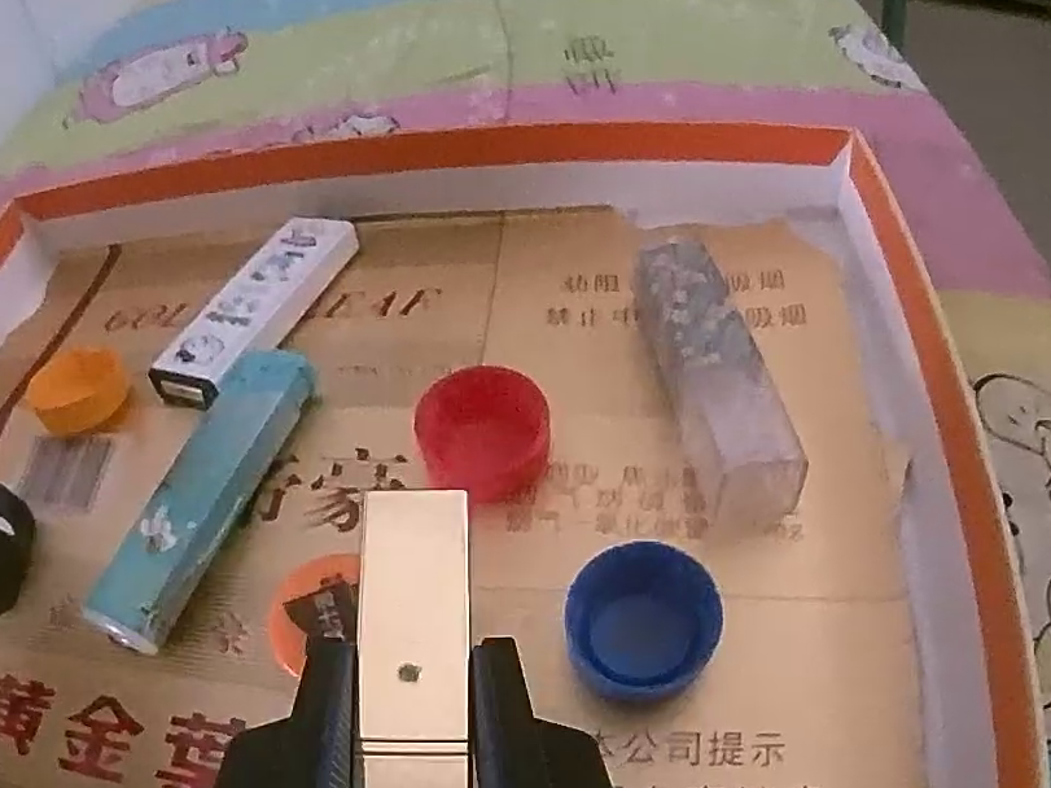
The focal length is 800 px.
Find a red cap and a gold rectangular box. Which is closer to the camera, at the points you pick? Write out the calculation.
Red cap: pixel (484, 429), depth ≈ 18.0 cm
Gold rectangular box: pixel (412, 656), depth ≈ 11.9 cm
Depths: 11.9 < 18.0
Closer: gold rectangular box
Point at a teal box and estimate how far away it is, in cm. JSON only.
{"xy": [206, 515], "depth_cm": 17.6}
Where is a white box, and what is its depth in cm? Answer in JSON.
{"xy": [253, 315], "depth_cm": 21.7}
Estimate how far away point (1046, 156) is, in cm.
99.9
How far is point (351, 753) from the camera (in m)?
0.11
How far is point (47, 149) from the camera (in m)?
0.38
